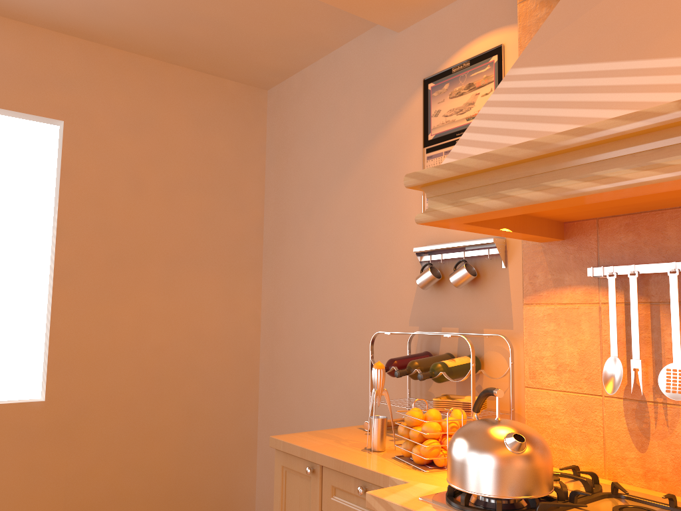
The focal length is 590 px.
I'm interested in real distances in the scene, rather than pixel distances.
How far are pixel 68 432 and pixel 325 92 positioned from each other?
2.13 meters

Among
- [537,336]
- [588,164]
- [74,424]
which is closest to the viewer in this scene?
[588,164]

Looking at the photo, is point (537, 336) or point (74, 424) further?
point (74, 424)

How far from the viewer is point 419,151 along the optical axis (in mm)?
2515

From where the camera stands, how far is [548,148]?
3.90 ft

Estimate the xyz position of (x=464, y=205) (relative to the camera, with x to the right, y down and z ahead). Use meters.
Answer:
(0.29, -0.12, 1.39)

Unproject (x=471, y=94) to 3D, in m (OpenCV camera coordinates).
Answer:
(0.51, -0.63, 2.30)

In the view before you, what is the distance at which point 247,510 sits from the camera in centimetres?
335

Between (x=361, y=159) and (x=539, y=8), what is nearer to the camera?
(x=539, y=8)

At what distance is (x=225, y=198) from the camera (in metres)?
3.42

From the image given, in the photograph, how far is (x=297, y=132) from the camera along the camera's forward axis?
3324mm

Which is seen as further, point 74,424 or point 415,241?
point 74,424

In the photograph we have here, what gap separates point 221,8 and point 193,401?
2.01 meters

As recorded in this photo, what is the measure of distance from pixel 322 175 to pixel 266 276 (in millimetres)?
752

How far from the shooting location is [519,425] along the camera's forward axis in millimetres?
1365

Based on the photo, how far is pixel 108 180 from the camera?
303 centimetres

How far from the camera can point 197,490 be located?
3185 mm

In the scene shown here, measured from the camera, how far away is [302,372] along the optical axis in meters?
3.10

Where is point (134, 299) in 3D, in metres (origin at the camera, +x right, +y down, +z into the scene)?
(-1.07, 0.23, 3.06)

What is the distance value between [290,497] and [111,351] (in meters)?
1.39

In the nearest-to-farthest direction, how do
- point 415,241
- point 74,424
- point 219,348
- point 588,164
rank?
point 588,164, point 415,241, point 74,424, point 219,348

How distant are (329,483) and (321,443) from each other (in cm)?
18

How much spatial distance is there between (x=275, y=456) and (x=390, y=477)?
2.11ft
